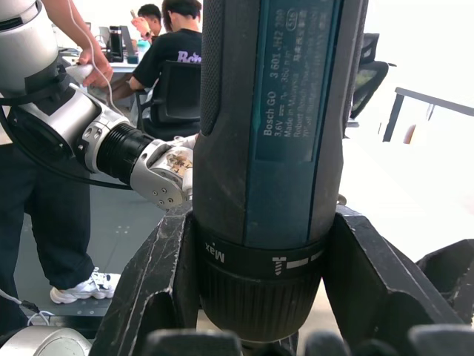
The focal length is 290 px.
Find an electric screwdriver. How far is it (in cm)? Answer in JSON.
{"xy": [278, 57], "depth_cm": 5.7}
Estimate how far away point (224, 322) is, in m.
0.08
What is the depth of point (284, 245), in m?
0.07
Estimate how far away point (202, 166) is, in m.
0.07
